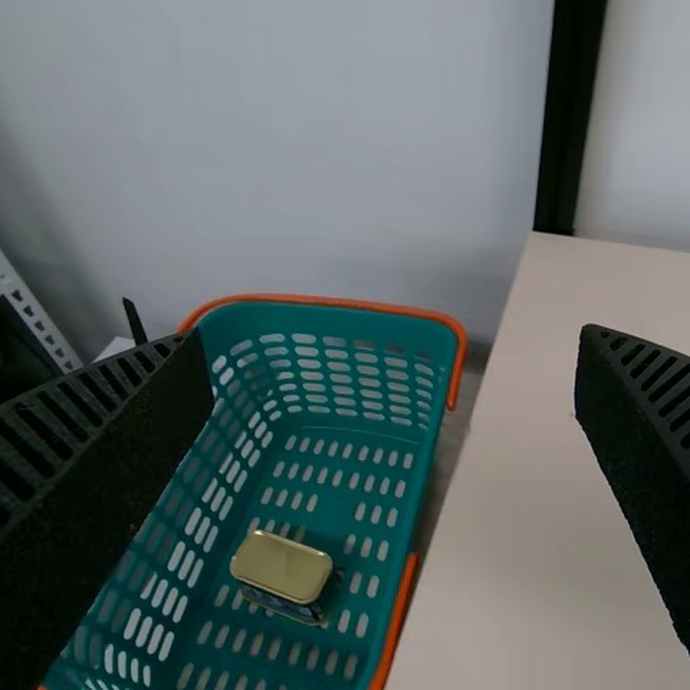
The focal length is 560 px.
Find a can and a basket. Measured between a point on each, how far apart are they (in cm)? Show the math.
Can: pixel (282, 565), depth ≈ 50.2 cm
Basket: pixel (279, 430), depth ≈ 66.3 cm
Difference in the image plane ≈ 10.5 cm
Depth difference = 66.3 − 50.2 = 16.1 cm
Straight-line distance = √(difference in the image plane² + depth difference²) = √(10.5² + 16.1²) = 19.2 cm
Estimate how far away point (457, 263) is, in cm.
66.7
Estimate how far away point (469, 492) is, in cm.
36.9
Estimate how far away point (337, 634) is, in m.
0.511
